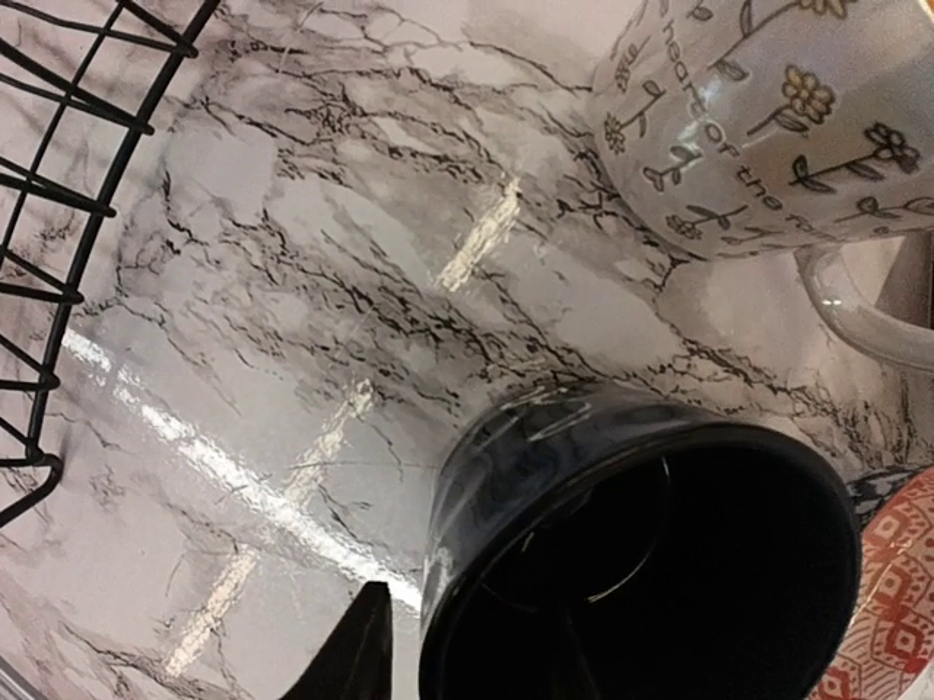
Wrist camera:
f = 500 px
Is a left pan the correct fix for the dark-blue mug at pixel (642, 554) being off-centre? no
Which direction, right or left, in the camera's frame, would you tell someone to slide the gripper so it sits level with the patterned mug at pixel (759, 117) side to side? right
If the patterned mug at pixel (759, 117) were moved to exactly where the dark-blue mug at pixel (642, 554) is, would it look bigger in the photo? no
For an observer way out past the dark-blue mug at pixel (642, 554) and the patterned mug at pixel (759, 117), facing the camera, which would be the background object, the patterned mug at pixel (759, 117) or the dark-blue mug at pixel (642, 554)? the patterned mug
